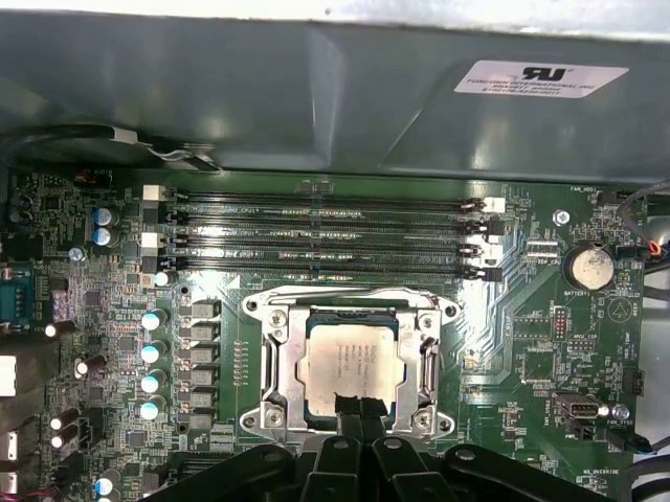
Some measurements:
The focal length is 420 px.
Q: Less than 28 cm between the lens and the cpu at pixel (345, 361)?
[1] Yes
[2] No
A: [1] Yes
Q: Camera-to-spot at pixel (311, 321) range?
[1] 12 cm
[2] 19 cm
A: [2] 19 cm
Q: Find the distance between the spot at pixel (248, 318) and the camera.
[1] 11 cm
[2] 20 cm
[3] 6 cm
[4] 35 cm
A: [2] 20 cm
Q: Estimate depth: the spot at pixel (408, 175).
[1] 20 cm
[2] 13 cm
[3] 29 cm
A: [1] 20 cm
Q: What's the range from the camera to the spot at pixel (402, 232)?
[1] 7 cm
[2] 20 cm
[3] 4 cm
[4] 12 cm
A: [2] 20 cm
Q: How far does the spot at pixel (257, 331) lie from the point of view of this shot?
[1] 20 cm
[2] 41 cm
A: [1] 20 cm
